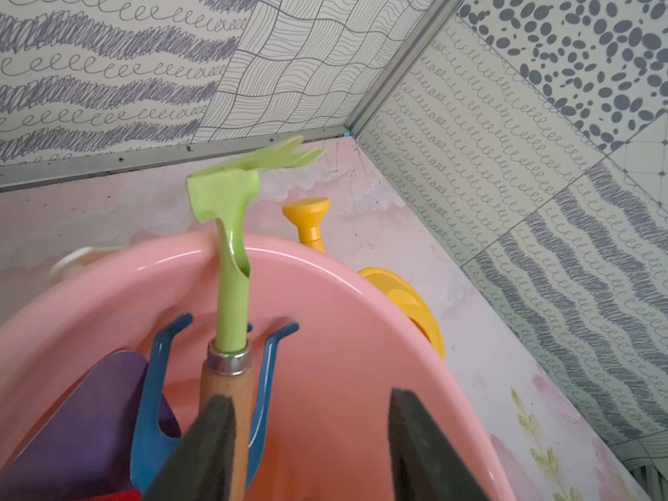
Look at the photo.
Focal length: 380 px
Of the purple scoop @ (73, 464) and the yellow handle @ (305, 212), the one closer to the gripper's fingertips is the purple scoop.
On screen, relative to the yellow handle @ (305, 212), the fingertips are lower.
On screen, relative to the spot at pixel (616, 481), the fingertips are higher.
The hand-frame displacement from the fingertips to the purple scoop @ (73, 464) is 9.3 cm to the left, 6.5 cm down and 2.6 cm forward.
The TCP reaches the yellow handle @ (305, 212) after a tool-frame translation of 0.5 cm to the left, 6.3 cm down and 21.4 cm forward.
